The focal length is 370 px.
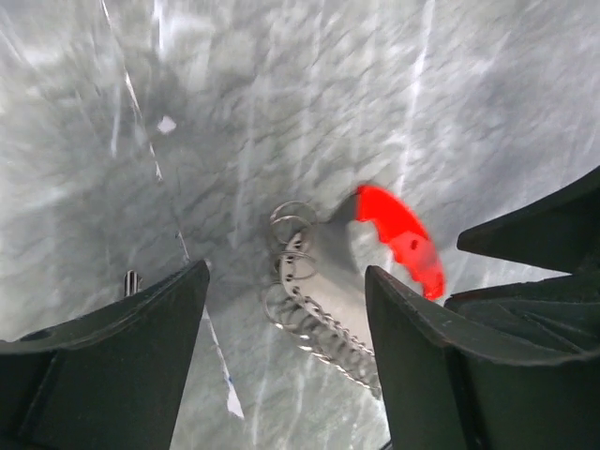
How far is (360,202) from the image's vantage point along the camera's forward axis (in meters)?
0.204

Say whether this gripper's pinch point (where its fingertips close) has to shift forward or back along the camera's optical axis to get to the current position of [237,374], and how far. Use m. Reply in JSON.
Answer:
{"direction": "forward", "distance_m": 0.037}

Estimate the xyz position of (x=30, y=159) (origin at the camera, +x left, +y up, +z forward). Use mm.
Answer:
(90, 23, 121)

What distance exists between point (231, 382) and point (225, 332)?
29mm

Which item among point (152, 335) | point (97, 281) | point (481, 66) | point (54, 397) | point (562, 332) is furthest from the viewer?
point (481, 66)

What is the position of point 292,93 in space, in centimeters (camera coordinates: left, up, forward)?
(0.3, 6.3, 17.1)

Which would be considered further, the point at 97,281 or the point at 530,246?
the point at 530,246

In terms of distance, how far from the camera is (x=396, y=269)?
0.238m

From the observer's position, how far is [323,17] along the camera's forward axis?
0.563ft

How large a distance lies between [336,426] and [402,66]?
225 mm

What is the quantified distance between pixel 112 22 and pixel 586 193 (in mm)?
235

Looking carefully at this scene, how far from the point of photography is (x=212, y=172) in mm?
157

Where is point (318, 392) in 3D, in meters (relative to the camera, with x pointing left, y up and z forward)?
(-0.012, -0.100, 0.222)

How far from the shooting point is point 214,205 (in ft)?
0.528

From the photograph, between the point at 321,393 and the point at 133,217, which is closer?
the point at 133,217

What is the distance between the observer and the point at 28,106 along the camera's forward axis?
0.388 feet

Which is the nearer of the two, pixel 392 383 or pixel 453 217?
pixel 392 383

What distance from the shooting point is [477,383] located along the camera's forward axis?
0.056 meters

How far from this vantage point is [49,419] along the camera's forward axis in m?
0.062

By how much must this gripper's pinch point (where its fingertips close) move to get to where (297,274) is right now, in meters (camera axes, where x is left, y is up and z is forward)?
(-0.005, -0.007, 0.044)

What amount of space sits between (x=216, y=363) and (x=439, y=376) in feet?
0.430

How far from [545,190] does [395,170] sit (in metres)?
0.205

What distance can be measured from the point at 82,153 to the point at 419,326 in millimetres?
124

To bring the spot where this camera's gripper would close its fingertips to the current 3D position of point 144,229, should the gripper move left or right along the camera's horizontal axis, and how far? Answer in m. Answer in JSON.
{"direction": "left", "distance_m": 0.056}

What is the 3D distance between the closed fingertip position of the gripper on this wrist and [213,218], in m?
0.040

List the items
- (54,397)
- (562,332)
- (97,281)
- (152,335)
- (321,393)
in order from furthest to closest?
(321,393)
(562,332)
(97,281)
(152,335)
(54,397)

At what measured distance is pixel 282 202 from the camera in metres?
0.180
